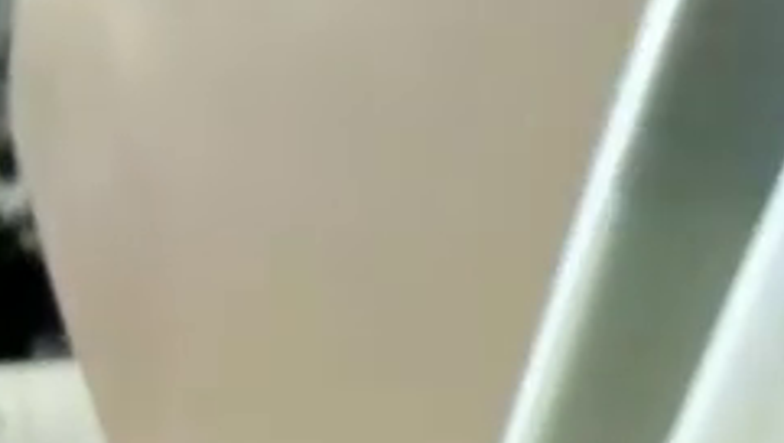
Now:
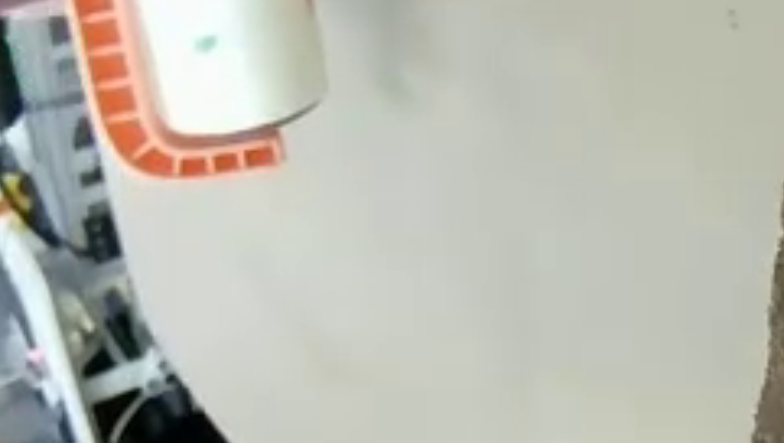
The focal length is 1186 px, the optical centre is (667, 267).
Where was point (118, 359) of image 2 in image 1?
out of view
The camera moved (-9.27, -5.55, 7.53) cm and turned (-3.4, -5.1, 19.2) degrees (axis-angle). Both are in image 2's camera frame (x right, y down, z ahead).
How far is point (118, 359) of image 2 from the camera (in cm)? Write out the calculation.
In image 1: out of view, so can't triangulate
Depth ≈ 208.3 cm
